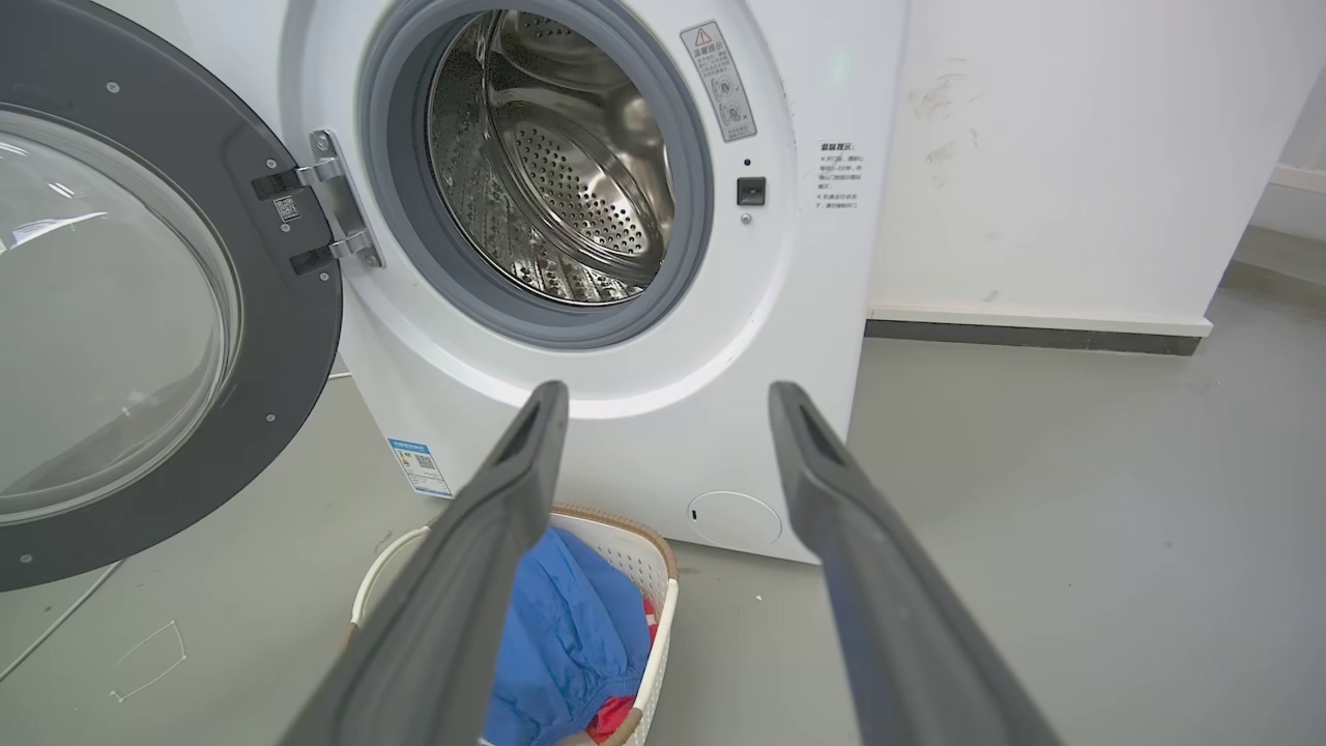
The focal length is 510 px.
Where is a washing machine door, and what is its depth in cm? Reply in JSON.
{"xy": [295, 333], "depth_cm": 50.5}
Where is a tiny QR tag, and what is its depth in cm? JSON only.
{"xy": [289, 209], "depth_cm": 47.4}
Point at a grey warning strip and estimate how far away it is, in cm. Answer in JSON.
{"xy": [719, 81], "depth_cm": 36.9}
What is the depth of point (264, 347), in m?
0.485
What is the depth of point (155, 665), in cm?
62.6
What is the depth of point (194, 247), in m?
0.418
